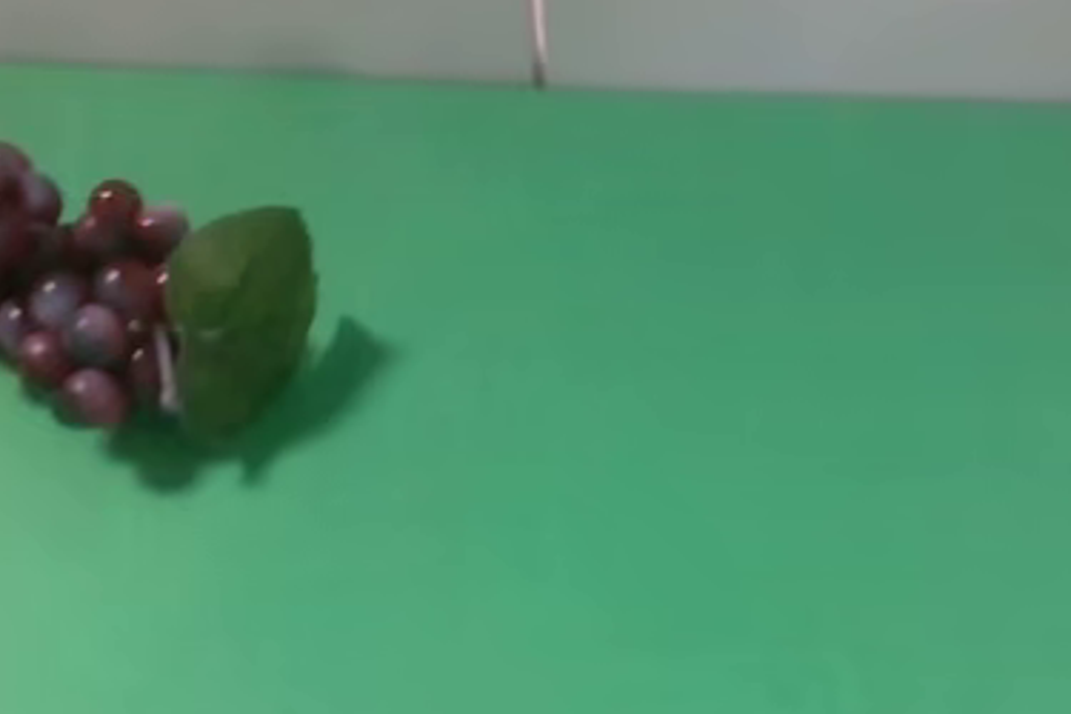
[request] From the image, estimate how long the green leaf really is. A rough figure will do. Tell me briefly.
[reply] I'd say 3 in.
